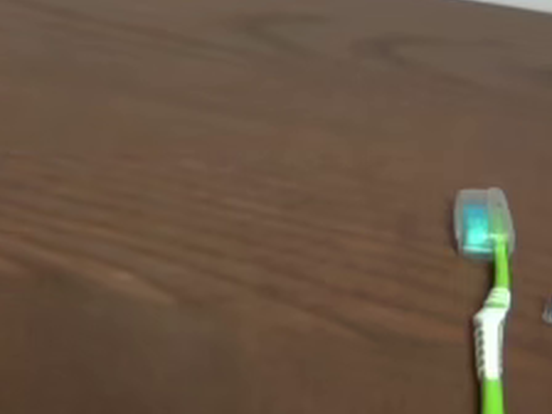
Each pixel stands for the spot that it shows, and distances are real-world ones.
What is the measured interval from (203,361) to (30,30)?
26.6 centimetres

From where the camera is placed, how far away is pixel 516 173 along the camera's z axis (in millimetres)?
438

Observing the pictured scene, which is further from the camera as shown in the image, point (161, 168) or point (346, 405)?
point (161, 168)

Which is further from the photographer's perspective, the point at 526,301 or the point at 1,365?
the point at 526,301

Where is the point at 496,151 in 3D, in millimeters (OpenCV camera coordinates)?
(118, -31, 452)

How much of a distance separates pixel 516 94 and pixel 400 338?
0.23 meters

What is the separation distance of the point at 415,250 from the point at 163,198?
11.6 cm

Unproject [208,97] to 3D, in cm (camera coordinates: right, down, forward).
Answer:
(-3.9, -6.2, 44.7)

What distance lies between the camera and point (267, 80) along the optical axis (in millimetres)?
472

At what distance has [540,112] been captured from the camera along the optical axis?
0.49m

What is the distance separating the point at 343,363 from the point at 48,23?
0.29 metres

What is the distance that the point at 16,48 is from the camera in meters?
0.46

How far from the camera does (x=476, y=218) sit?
14.86 inches

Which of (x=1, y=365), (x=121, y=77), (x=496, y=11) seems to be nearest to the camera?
(x=1, y=365)

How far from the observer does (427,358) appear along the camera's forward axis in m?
0.33

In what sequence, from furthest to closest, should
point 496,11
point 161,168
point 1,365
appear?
point 496,11 → point 161,168 → point 1,365

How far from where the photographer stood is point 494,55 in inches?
21.31

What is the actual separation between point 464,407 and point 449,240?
0.308 feet

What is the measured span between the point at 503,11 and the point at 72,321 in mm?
428

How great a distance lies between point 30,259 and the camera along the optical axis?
32.7 cm

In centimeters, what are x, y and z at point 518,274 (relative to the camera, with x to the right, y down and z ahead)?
(10.5, 2.9, 37.4)

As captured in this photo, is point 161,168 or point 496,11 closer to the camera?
point 161,168

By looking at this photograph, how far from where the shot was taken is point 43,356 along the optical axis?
0.957 ft
